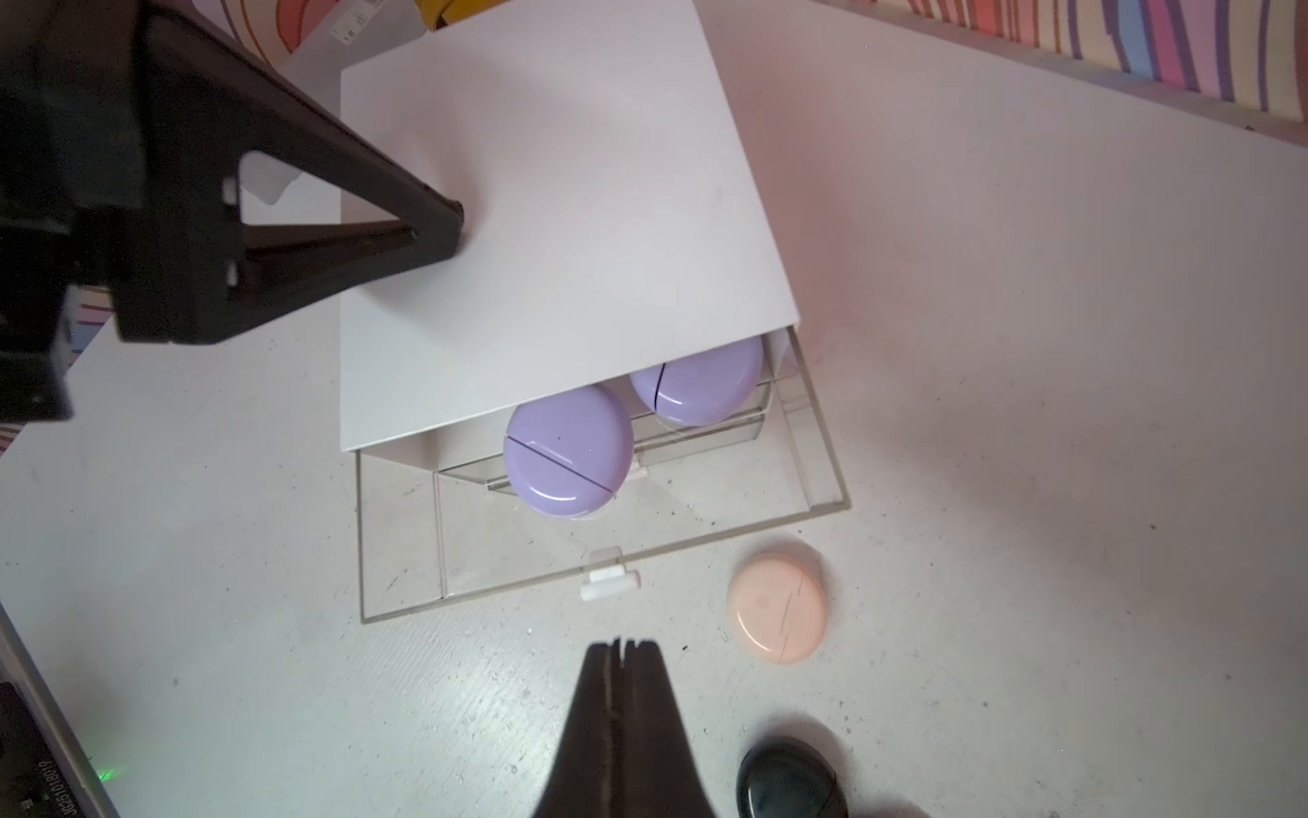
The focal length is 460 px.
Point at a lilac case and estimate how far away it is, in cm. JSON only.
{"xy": [569, 441], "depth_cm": 16.6}
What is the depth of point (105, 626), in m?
0.324
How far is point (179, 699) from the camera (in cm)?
30.0
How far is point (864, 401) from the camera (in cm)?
26.7
